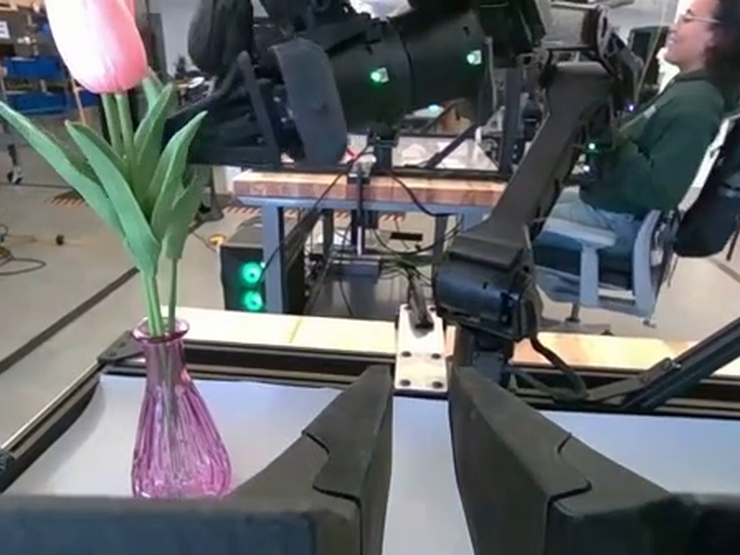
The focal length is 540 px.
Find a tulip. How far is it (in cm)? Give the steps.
Location: (96, 52)
Opposite edges: (59, 52), (138, 33)
Size in the image = sqrt((138 - 59)^2 + (52 - 33)^2) = 81 px
True size: about 3.1 cm
Depth = focal length * true size / size in the image = 540 * 3.1 / 81 = 20.7 cm
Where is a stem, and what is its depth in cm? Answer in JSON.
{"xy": [106, 98], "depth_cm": 22.8}
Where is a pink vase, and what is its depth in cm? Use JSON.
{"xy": [180, 463], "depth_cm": 35.4}
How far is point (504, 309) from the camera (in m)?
0.440
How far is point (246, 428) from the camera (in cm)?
45.9
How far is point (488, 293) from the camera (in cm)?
43.8
